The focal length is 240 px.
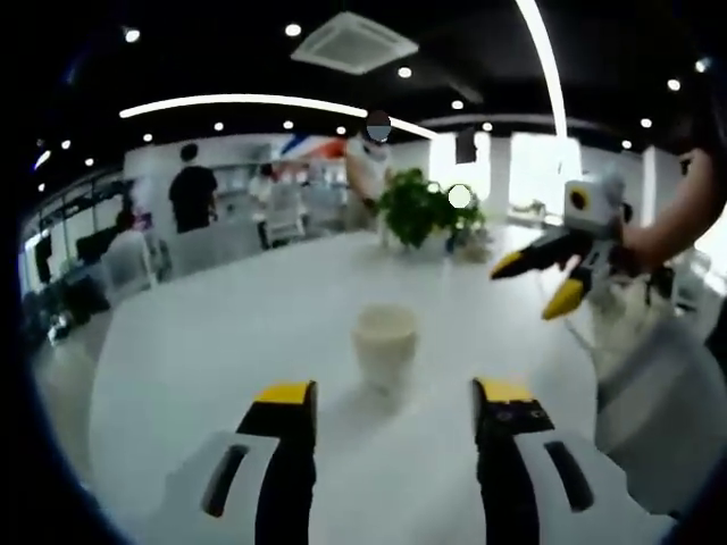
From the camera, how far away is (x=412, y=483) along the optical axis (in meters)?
0.17

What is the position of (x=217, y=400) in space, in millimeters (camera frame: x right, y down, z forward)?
(-233, 164, 237)

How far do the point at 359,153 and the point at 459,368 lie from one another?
4.976 ft

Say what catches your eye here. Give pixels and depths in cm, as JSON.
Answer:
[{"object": "green leafy potted plant", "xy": [420, 210], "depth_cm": 73.4}, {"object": "broad white round table", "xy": [205, 341], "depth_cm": 35.5}]

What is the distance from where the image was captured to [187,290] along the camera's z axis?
57.7 centimetres

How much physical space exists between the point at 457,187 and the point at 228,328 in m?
0.79

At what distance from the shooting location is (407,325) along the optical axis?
24.2 cm

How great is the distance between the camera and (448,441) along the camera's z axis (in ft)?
0.70

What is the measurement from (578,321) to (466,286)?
307 millimetres

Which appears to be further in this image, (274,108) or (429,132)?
(429,132)

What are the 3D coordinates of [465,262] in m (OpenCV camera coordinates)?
(0.263, -0.057, 0.804)

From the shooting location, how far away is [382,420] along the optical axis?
0.802ft

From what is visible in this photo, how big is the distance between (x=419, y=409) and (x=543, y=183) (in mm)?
5219

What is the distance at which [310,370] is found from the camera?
32.1cm

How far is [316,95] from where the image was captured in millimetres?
3212

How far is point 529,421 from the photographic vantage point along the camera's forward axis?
64mm

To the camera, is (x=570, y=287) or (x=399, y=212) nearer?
(x=570, y=287)

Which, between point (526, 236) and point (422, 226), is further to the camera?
point (526, 236)
